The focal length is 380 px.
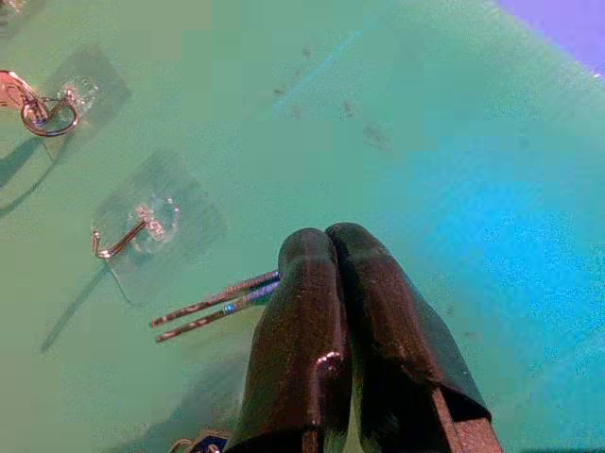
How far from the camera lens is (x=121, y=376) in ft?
0.474

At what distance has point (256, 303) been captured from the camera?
135 millimetres

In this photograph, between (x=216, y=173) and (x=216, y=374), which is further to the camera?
(x=216, y=173)

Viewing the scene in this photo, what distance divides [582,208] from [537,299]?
0.031 meters

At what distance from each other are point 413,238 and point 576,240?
0.151 feet

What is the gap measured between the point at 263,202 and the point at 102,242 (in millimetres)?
77

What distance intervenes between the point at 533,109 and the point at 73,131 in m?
0.205

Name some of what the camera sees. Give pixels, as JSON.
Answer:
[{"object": "clear stick-on hook", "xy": [133, 235]}]

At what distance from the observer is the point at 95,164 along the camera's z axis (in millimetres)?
183

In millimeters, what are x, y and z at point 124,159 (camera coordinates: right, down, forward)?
(-83, -29, 178)

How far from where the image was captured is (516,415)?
104 millimetres

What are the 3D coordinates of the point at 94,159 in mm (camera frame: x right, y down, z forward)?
(-100, -30, 184)

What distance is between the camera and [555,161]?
0.394 feet

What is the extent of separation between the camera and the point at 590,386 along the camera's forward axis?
0.332ft

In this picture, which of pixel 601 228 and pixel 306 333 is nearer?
pixel 306 333

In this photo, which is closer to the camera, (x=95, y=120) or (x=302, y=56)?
(x=302, y=56)

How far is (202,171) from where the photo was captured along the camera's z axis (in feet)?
0.532

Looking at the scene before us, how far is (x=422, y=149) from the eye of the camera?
13.4cm
